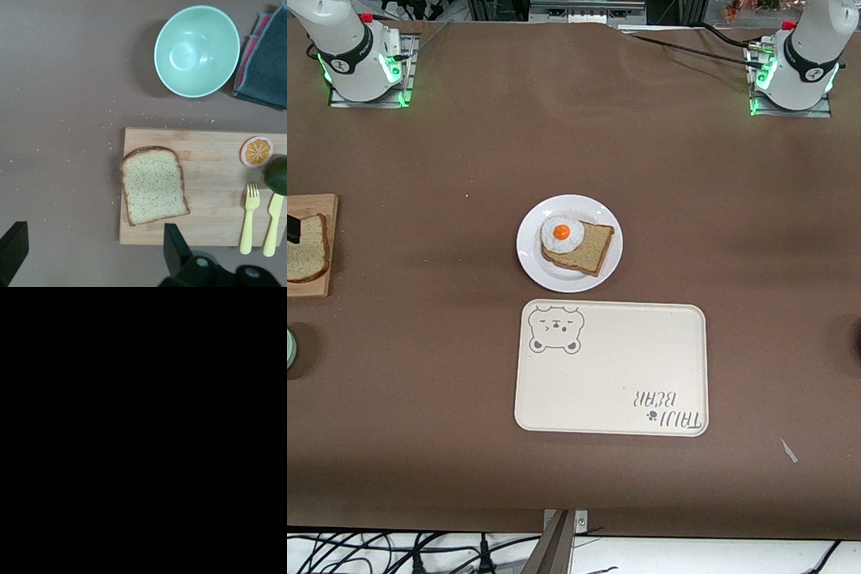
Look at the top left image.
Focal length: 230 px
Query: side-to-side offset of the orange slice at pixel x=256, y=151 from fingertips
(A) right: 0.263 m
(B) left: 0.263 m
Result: A
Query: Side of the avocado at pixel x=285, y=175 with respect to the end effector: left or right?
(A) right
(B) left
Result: A
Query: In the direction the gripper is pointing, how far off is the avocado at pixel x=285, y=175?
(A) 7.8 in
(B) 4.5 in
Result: A
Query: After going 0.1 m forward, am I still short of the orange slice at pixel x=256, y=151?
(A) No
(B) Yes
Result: B
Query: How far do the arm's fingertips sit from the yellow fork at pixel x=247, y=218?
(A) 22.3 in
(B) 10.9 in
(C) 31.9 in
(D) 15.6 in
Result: D
